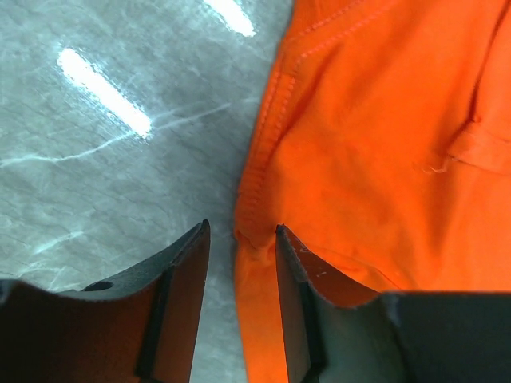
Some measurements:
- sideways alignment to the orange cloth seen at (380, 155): right by 2.8 inches
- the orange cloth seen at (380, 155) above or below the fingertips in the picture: above
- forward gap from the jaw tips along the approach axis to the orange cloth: 1.5 inches
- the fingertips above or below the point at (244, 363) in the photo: above
